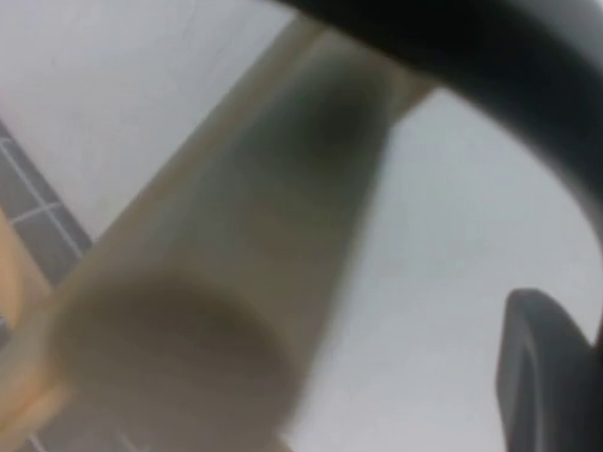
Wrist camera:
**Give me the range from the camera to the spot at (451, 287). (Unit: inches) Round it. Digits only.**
14

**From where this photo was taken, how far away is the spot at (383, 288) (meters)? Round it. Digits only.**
0.37

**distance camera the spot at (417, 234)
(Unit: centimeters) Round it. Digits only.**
36

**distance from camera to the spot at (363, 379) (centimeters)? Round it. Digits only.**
39

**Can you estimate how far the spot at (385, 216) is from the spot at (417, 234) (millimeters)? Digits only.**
18

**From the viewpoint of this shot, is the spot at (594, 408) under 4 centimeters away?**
No.

